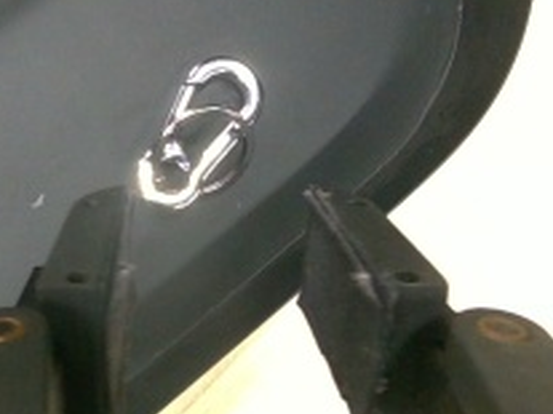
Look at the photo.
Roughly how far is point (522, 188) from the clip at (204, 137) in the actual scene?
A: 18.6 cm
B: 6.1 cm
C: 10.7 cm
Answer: C
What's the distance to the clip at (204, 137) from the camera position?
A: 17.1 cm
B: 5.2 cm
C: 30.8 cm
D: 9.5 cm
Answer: A
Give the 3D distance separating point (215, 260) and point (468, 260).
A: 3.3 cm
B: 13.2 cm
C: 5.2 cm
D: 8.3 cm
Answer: D
